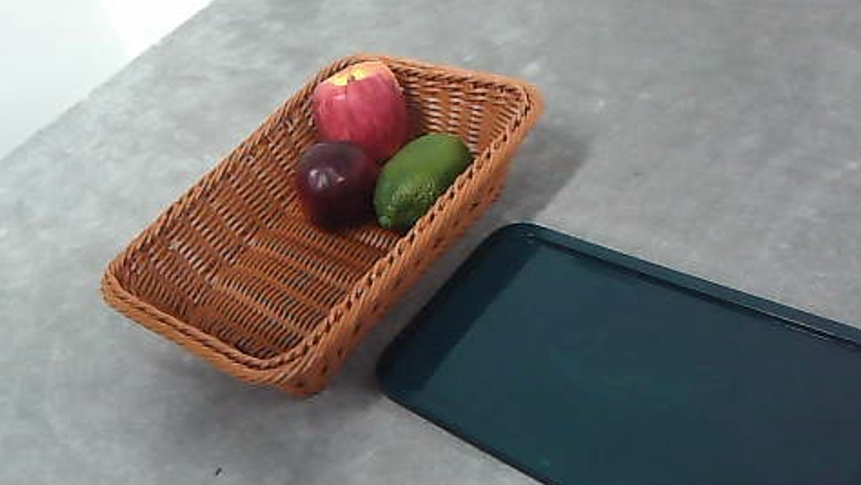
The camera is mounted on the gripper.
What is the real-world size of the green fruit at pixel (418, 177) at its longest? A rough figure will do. 8 cm
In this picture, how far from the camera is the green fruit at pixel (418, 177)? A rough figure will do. 54 cm
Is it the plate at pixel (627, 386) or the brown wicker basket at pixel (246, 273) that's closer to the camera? the plate
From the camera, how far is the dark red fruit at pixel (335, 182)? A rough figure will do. 56 cm
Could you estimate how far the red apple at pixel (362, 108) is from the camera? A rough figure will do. 59 cm
